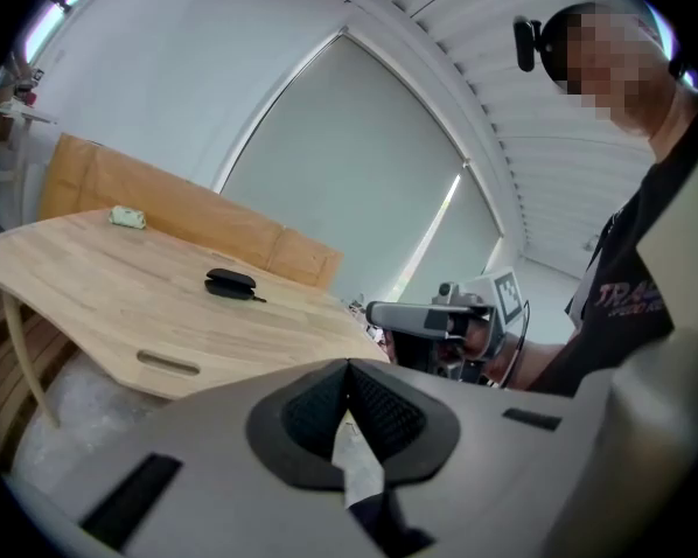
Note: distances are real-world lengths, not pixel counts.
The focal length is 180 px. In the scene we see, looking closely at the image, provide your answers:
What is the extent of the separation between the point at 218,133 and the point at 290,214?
0.61 meters

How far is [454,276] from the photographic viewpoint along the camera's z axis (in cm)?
214.2

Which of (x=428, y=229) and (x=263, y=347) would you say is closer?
(x=263, y=347)

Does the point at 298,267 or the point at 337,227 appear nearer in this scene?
the point at 298,267

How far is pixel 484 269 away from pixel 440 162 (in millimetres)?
2008

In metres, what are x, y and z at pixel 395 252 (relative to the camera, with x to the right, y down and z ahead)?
(0.419, -0.238, 1.560)

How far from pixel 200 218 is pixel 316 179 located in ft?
2.40

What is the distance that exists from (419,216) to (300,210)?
1073mm

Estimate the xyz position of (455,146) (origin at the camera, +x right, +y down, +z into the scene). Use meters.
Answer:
(1.086, -1.325, 1.354)

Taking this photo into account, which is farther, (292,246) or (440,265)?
(440,265)

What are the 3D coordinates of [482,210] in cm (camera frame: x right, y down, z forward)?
(176.8, -88.7, 191.2)

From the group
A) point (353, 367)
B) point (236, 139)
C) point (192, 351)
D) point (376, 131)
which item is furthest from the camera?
point (376, 131)

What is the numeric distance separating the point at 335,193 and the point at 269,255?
2.048 feet

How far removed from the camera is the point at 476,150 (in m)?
1.33

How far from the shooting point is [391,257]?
1.56 m

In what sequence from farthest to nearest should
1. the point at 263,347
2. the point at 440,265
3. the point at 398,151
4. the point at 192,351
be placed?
the point at 440,265 → the point at 398,151 → the point at 263,347 → the point at 192,351

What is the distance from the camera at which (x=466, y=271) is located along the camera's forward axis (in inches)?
88.11

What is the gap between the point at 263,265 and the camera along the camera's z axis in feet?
2.90

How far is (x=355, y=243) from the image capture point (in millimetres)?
1356

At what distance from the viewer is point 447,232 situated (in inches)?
69.40

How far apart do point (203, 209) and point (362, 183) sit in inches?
39.98

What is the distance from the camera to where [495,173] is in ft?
4.92

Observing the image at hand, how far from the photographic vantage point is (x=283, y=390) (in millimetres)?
67
